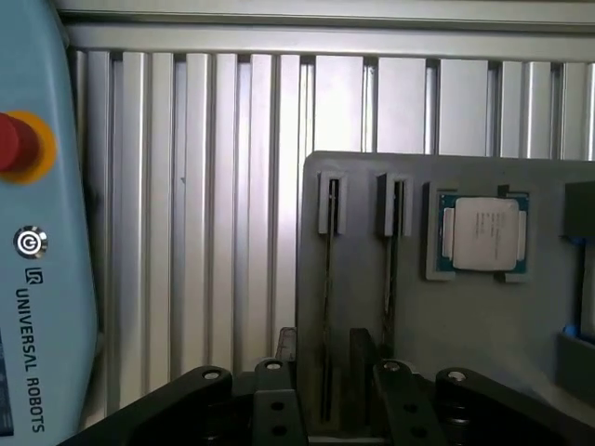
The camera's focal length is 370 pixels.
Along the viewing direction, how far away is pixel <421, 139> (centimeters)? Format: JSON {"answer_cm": 22.8}
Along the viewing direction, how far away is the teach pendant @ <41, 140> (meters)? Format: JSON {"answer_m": 0.184}
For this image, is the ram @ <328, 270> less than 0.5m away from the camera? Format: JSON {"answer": true}
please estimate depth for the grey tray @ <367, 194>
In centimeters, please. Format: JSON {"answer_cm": 22.2}
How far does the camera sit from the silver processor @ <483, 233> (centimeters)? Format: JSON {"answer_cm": 20.9}
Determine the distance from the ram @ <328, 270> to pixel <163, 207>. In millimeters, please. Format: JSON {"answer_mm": 110}
